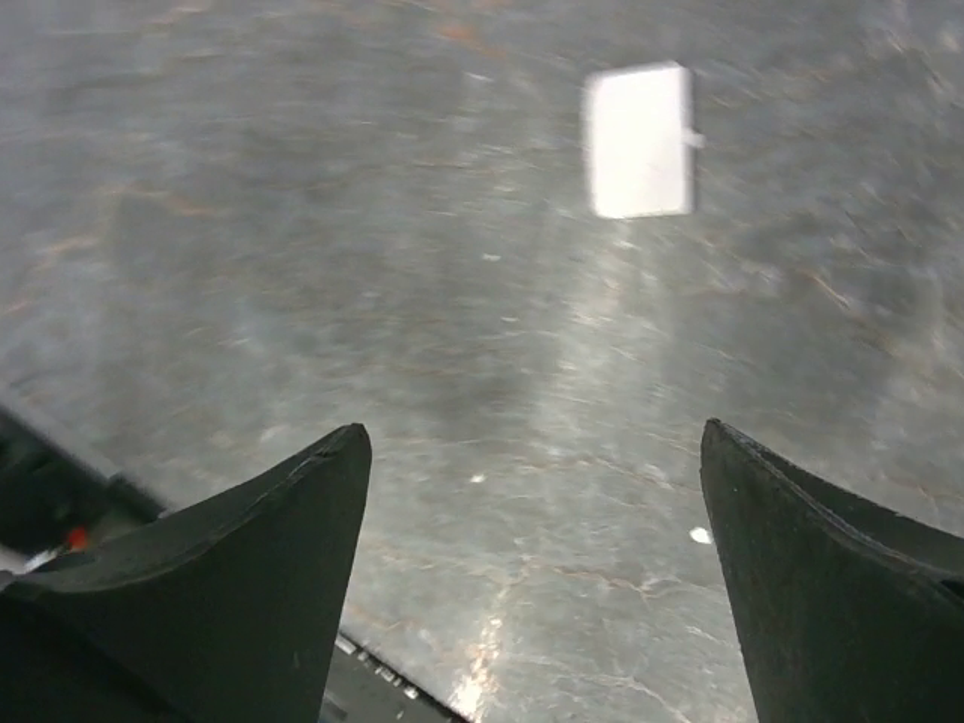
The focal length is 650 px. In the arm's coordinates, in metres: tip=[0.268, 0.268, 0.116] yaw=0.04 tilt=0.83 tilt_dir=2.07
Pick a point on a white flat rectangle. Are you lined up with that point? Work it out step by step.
White flat rectangle: at (639, 139)
Where the gripper would land if lowered vertically: (659, 366)
Gap right in the image ~ -0.008 m
Gap up in the image ~ 0.081 m
Image right, in the arm's axes = (cos(yaw), sin(yaw)) = (cos(0.04), sin(0.04)) = (0.999, 0.040)
Image up, in the arm's axes = (-sin(yaw), cos(yaw)) = (-0.040, 0.999)
Move = gap right * image right + gap up * image up = -0.008 * (0.999, 0.040) + 0.081 * (-0.040, 0.999) = (-0.011, 0.081) m
Target = tip + move = (0.268, 0.268) + (-0.011, 0.081) = (0.257, 0.349) m
Length of the move = sqrt((-0.011)**2 + 0.081**2) = 0.082 m
Lined up (within 0.02 m)? 0.082 >= 0.02, so no
